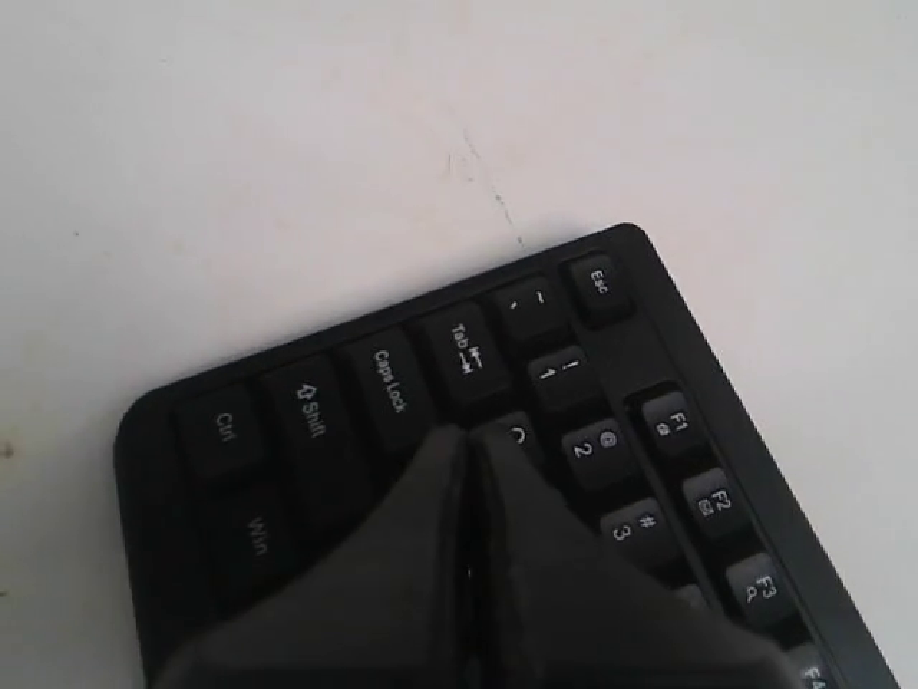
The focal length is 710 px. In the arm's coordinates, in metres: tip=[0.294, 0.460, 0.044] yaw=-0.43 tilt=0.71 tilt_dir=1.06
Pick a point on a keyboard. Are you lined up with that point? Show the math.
Keyboard: pixel (253, 460)
Where the gripper would land if lowered straight down: (444, 531)
Gap right in the image ≈ -0.043 m
Gap up in the image ≈ 0.013 m
Image right, in the arm's axes = (cos(yaw), sin(yaw)) = (cos(-0.43), sin(-0.43)) = (0.909, -0.417)
Image up, in the arm's axes = (-sin(yaw), cos(yaw)) = (0.417, 0.909)
Move = gap right × image right + gap up × image up = -0.043 × (0.909, -0.417) + 0.013 × (0.417, 0.909) = (-0.034, 0.030) m
Target = tip + move = (0.294, 0.460) + (-0.034, 0.030) = (0.260, 0.490) m
Length of the move = √((-0.034)² + 0.030²) = 0.045 m
Lined up (within 0.02 m)? 0.045 ≥ 0.02, so no
